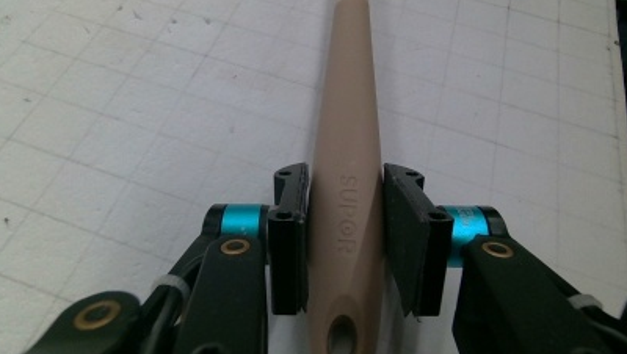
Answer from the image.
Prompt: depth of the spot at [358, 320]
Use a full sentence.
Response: From the viewpoint of this photo, the spot at [358, 320] is 2.9 inches away.

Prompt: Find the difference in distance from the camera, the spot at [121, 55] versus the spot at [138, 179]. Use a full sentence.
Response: Relative to the camera, the spot at [121, 55] is deeper than the spot at [138, 179] by 0.9 inches.

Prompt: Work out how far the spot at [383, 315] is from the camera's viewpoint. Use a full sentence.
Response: Looking through the camera, the spot at [383, 315] is about 4.0 inches away.

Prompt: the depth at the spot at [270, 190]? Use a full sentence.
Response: Looking through the camera, the spot at [270, 190] is about 4.6 inches away.

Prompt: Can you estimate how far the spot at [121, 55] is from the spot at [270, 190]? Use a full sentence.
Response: The spot at [121, 55] lies at a distance from the spot at [270, 190] of about 3.4 inches.

